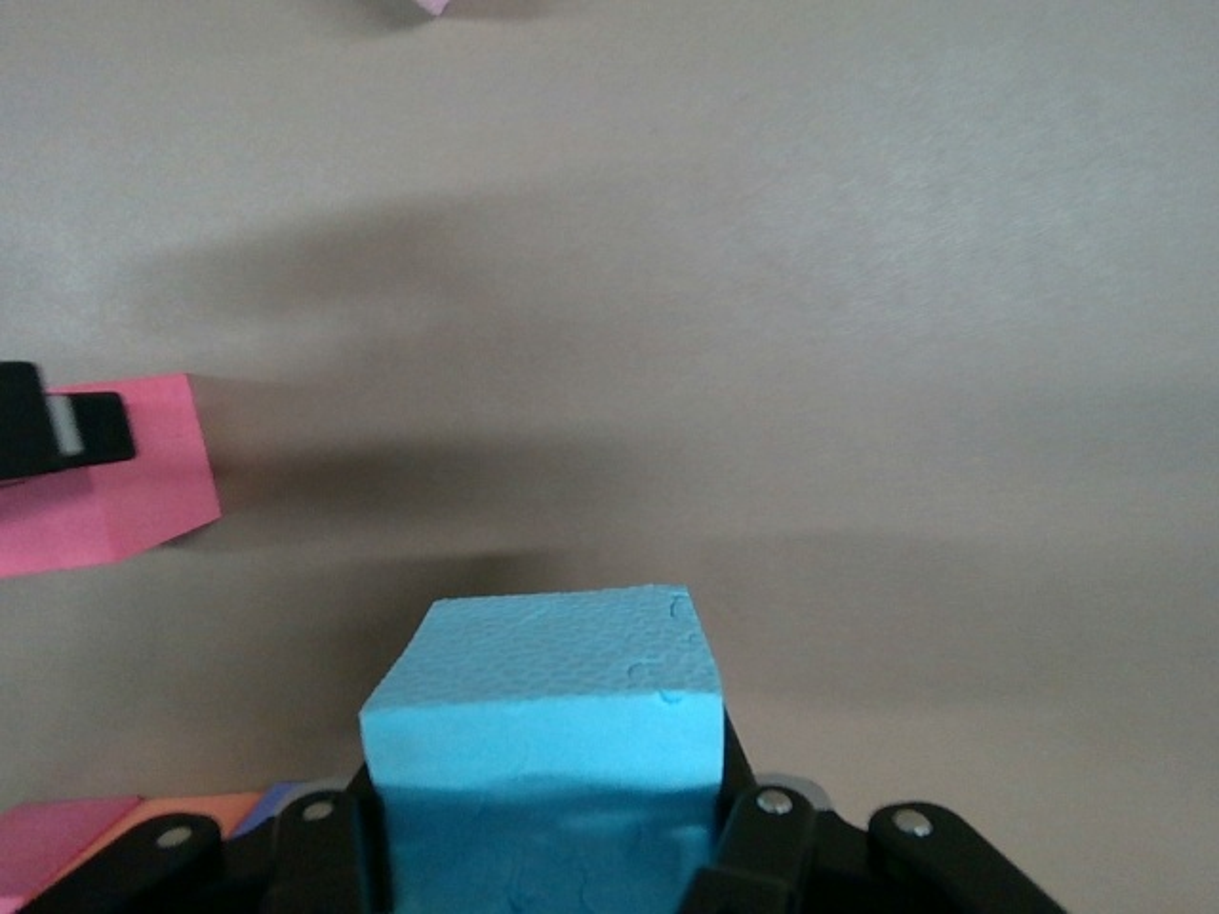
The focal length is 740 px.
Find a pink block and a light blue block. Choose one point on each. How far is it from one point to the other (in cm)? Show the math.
Pink block: at (90, 515), depth ~ 23.6 cm
Light blue block: at (543, 732), depth ~ 11.7 cm
Offset across the image ~ 16.0 cm
Depth offset = 23.6 - 11.7 = 11.9 cm
Straight-line distance = sqrt(offset across the image**2 + depth offset**2) = sqrt(16.0**2 + 11.9**2) = 19.9 cm
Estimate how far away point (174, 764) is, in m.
0.316
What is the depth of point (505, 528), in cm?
29.0
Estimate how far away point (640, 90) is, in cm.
26.2
